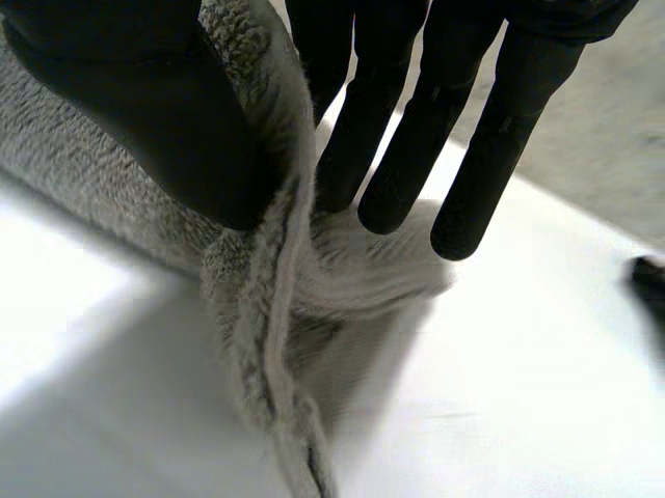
The spot at pixel (635, 54) — depth, in centimetres? -> The spot at pixel (635, 54) has a depth from the camera of 45.1 centimeters.
Estimate the distance from the camera to the spot at pixel (473, 92). Report lengths in centimetres. -> The spot at pixel (473, 92) is at a depth of 52.7 centimeters.
camera to the spot at pixel (595, 82) distance pls
Report lengths in centimetres. -> The spot at pixel (595, 82) sits 47.4 centimeters from the camera.
What's the depth of the spot at pixel (551, 102) in this frame, in centimetres? -> Along the camera's viewing axis, the spot at pixel (551, 102) is 49.7 centimeters out.
Tell me the distance from the viewpoint to the spot at pixel (586, 94). Report lengths in centimetres. -> From the viewpoint of this photo, the spot at pixel (586, 94) is 48.2 centimeters away.
distance camera the spot at pixel (627, 158)
Report lengths in centimetres. -> The spot at pixel (627, 158) lies at roughly 49.0 centimeters from the camera.
Tell me the distance from the viewpoint to the spot at pixel (644, 111). Report lengths in centimetres. -> The z-distance from the camera to the spot at pixel (644, 111) is 46.6 centimeters.
